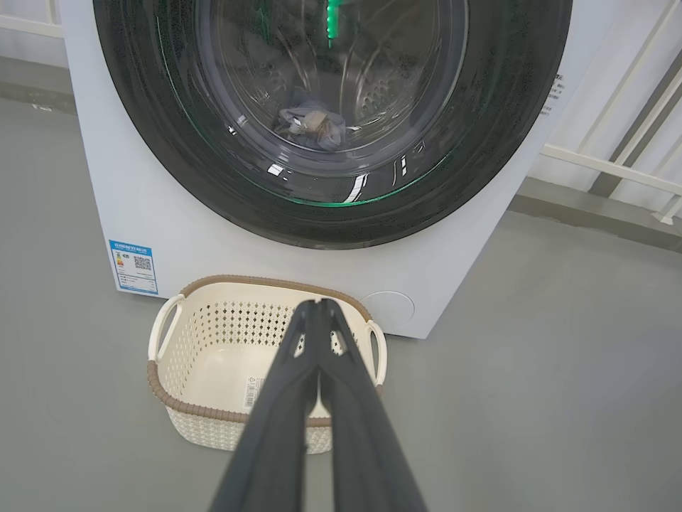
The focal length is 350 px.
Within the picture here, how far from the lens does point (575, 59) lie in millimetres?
367

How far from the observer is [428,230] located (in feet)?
1.642

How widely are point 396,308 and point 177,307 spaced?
34.8 cm

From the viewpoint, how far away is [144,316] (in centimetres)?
56.9

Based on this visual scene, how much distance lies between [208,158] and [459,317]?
0.602 metres

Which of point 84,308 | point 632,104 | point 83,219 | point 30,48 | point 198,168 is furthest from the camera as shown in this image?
point 632,104

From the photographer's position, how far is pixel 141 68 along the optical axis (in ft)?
1.101

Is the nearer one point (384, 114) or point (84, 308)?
point (384, 114)

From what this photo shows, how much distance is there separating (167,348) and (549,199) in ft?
4.473

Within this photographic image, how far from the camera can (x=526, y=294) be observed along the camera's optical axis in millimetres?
890

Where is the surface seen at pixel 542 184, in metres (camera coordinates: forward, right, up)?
(1.383, 0.796, 0.282)

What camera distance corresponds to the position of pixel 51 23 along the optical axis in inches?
31.99

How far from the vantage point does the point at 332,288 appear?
0.570 metres

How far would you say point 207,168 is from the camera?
0.407m

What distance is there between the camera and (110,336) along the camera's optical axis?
0.524 m

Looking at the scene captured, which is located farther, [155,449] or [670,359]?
[670,359]

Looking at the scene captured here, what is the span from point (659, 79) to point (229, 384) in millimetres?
1595

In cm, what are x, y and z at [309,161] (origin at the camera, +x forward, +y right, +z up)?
(45.8, -4.3, 12.6)

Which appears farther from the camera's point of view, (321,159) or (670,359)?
(670,359)

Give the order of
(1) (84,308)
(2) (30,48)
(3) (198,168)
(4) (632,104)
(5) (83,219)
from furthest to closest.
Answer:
(4) (632,104) > (2) (30,48) > (5) (83,219) > (1) (84,308) > (3) (198,168)

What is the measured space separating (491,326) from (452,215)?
1.265ft

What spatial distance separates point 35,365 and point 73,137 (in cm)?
70.8

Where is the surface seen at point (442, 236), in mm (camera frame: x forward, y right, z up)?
(507, 146, 28)
